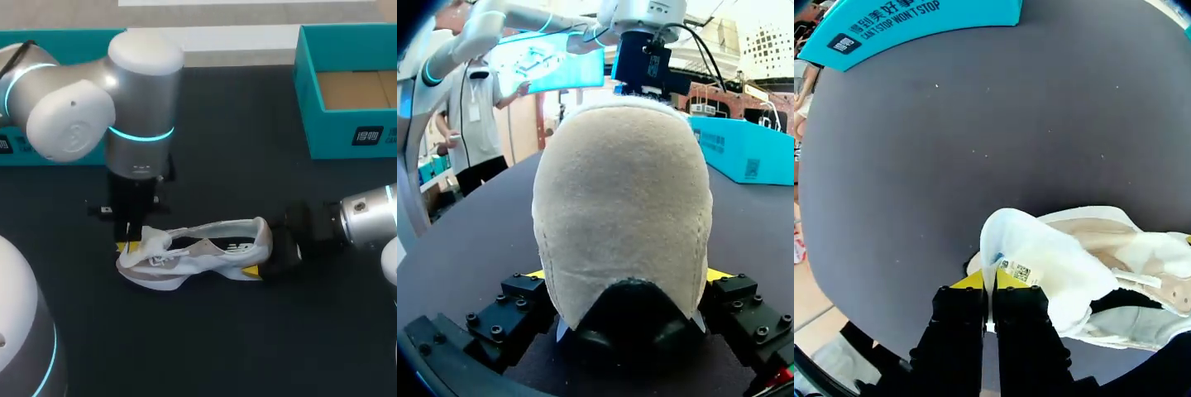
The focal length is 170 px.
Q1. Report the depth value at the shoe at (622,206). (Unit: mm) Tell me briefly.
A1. 55 mm or so.

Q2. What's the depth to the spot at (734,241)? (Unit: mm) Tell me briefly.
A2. Looks like 143 mm.

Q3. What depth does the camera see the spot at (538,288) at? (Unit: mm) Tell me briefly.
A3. Roughly 76 mm from the viewpoint.

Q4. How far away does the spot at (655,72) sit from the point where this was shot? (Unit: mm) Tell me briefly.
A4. 187 mm.

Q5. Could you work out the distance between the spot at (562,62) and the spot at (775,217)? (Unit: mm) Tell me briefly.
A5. About 1624 mm.

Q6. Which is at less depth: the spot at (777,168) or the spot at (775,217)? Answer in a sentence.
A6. That would be the spot at (775,217).

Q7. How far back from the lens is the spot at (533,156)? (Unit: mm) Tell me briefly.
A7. Somewhere near 672 mm.

